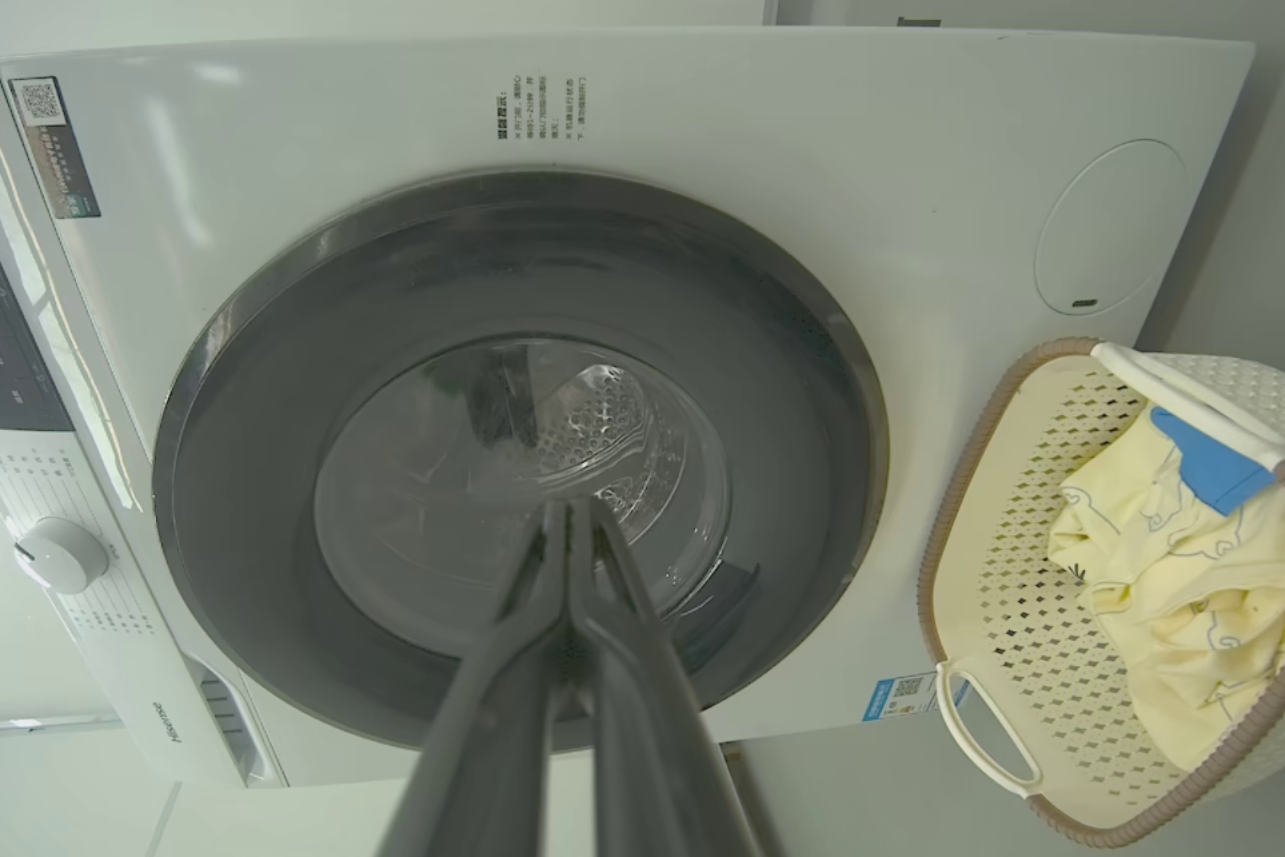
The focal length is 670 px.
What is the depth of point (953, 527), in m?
0.518
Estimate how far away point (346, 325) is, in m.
0.356
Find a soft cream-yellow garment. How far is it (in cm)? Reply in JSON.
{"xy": [1193, 573], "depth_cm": 38.0}
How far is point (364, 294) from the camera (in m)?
0.342
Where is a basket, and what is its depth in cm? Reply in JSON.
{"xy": [1014, 637], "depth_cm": 52.3}
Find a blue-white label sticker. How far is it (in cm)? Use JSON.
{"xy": [902, 697], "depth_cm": 64.1}
